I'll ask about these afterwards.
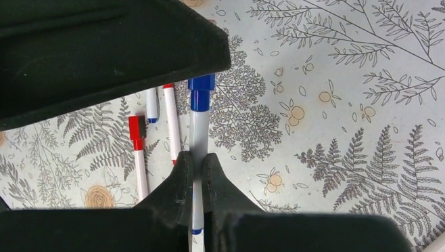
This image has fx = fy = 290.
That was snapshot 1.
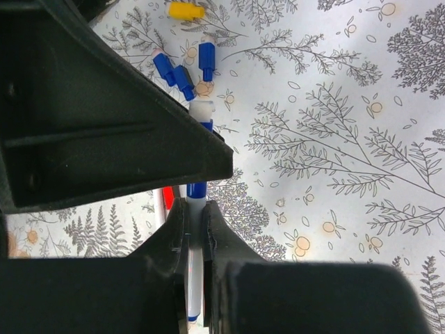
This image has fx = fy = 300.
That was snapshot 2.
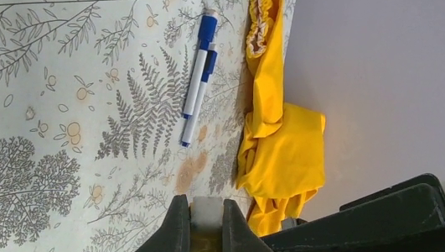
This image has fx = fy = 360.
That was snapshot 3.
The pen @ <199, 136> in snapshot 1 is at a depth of 13.7 centimeters.
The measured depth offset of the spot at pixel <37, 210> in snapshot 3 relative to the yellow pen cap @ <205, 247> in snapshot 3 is 10.5 centimeters.
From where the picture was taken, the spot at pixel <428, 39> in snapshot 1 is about 21.5 centimeters away.
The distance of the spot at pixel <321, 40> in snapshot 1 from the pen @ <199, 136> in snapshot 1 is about 15.0 centimeters.
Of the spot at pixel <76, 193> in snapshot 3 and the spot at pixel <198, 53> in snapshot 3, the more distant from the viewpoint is the spot at pixel <198, 53> in snapshot 3.
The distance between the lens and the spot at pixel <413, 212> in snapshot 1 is 22.6 centimeters.
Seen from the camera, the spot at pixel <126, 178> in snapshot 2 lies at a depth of 11.1 centimeters.
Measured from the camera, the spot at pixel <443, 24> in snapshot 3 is 65.2 centimeters away.
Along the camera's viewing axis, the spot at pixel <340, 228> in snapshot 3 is 16.0 centimeters out.
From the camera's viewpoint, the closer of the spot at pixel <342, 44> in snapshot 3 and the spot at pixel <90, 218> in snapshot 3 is the spot at pixel <90, 218> in snapshot 3.
